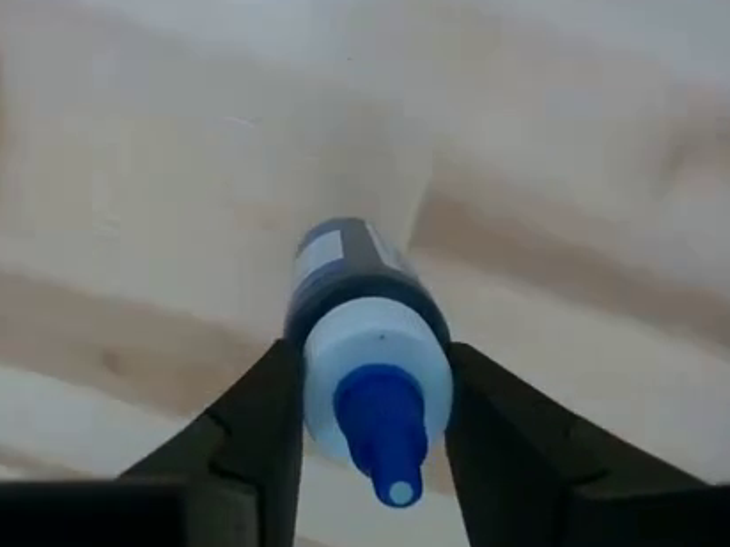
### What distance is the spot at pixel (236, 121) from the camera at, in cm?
19.7

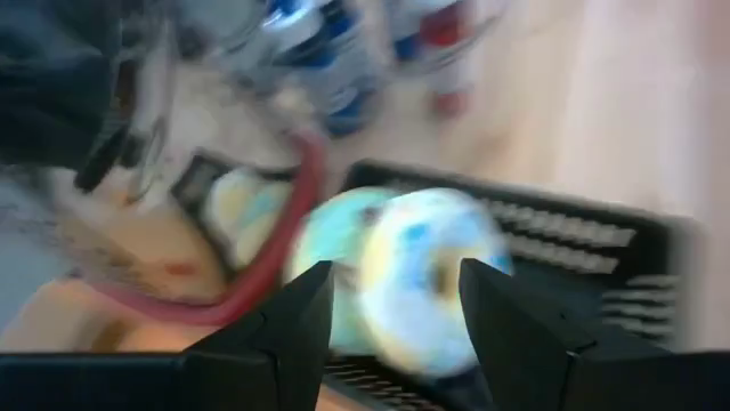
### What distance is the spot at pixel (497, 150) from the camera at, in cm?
24.7

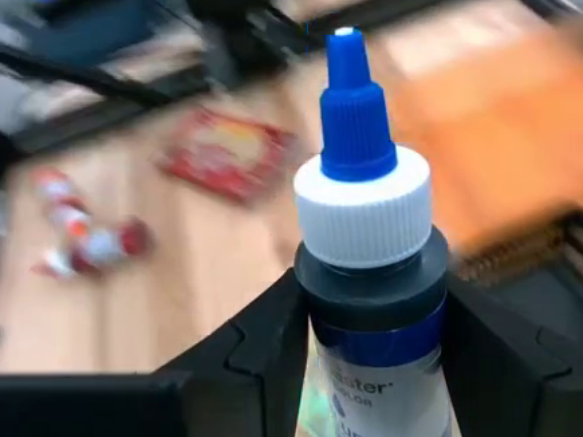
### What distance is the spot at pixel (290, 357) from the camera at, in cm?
8.1

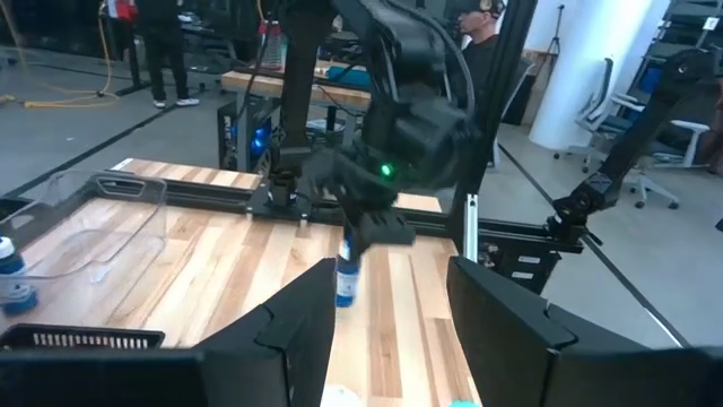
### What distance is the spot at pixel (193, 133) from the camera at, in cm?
347.9

